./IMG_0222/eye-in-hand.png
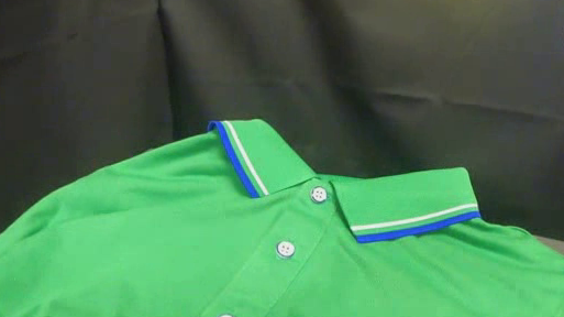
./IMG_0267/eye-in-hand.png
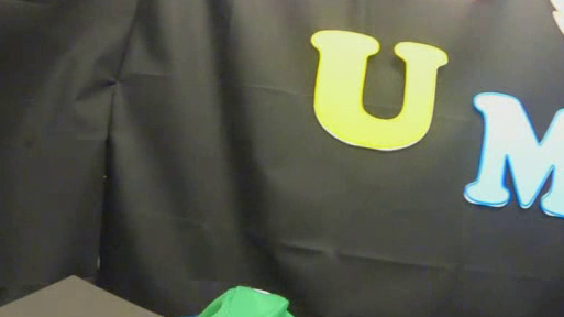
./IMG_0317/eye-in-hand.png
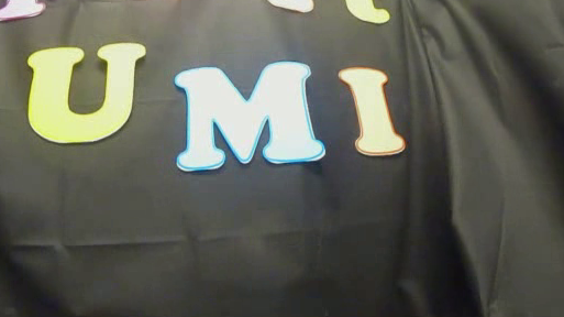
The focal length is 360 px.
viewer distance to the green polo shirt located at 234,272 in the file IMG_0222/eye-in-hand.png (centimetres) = 17.1
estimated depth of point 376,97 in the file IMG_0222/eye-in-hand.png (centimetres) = 73.8
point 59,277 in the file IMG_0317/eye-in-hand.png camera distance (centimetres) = 64.9
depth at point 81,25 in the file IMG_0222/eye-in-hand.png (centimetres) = 54.1
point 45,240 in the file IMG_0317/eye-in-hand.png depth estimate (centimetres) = 66.3
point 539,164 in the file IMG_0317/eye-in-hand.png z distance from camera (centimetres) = 73.8
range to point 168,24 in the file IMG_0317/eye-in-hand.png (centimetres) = 90.0
